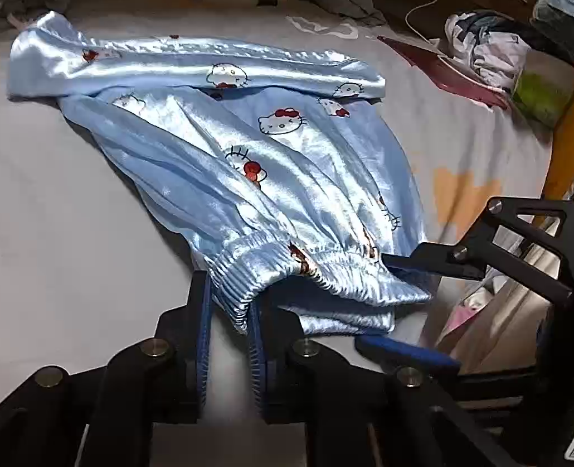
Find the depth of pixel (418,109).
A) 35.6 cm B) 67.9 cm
A
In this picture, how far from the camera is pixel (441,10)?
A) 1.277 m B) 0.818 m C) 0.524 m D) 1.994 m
B
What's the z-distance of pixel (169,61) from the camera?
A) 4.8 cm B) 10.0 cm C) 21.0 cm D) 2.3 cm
C
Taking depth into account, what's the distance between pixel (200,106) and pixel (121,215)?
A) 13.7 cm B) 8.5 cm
B
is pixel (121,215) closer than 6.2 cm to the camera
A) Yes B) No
B
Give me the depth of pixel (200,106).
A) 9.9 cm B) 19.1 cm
B
